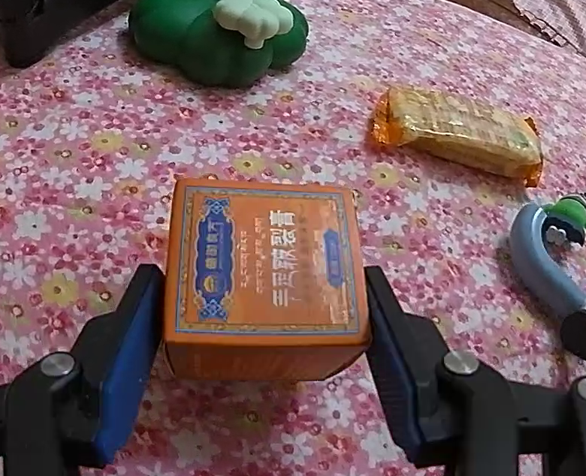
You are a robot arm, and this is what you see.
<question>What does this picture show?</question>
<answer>A small orange box sits between two dark gripper fingers on a pink floral cloth, with a wrapped packet, a green object and a blue-grey curved object nearby.</answer>
<question>Checking: how far is the spot at pixel <77, 114> from my camera right now (centimeters)?</question>
<answer>18.0 centimetres.</answer>
<question>Distance from camera: which is greater, the spot at pixel <227, 328> or the spot at pixel <195, 376>?</question>
<answer>The spot at pixel <195, 376>.</answer>
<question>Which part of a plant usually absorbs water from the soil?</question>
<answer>The roots</answer>
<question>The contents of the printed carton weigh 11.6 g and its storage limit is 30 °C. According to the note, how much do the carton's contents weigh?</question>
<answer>11.6 g</answer>
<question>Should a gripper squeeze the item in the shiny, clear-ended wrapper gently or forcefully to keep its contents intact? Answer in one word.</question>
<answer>Gently</answer>
<question>How big is the depth gap between the spot at pixel <228, 106> and the spot at pixel <101, 275> (centimeters)?</question>
<answer>5.8 centimetres.</answer>
<question>Which lies at the greater depth: the orange box @ <264, 269> or the spot at pixel <113, 26>?</question>
<answer>The spot at pixel <113, 26>.</answer>
